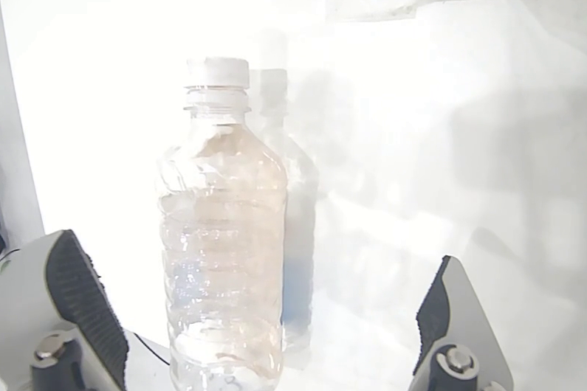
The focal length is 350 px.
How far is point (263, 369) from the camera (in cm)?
19.3
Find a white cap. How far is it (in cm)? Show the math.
Pixel: (212, 71)
Opposite edges: (188, 71), (248, 74)
Size in the image = √((248 - 188)² + (74 - 71)²) = 60 px
Real size ≈ 2.6 cm
Depth = focal length · real size / size in the image = 350 · 2.6 / 60 = 15.2 cm
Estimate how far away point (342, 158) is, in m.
0.17
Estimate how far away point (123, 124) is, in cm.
23.9
